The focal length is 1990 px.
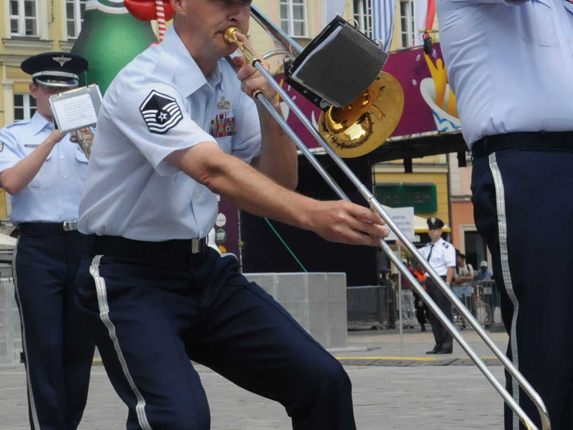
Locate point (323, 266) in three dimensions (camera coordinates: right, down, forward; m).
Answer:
(0.64, 0.91, 34.89)

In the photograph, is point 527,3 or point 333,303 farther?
point 333,303

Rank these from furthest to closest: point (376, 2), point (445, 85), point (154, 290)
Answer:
point (376, 2) > point (445, 85) > point (154, 290)

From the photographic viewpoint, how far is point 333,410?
19.0 ft

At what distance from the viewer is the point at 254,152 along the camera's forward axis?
6104 mm

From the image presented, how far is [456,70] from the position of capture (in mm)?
6336

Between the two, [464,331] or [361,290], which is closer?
[464,331]

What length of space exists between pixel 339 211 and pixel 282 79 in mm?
691

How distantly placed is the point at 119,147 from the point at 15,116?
42.1m

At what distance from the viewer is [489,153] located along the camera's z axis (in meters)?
6.23

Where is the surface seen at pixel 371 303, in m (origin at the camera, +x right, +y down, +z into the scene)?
(1.45, 1.52, 34.04)

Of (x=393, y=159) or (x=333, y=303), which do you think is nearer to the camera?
(x=333, y=303)

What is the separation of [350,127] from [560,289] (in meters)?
0.83

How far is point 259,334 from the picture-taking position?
227 inches

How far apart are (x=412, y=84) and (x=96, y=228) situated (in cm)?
2415

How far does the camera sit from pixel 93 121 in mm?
9514

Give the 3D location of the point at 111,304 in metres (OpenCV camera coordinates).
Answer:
(-0.49, 0.25, 5.72)

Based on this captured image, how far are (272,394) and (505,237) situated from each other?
2.98 ft

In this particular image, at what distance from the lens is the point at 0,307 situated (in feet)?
80.6

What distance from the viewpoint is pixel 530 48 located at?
20.2 feet

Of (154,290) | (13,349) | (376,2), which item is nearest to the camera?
(154,290)

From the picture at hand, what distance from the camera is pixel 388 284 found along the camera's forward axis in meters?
34.5

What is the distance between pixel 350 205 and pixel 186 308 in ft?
2.31
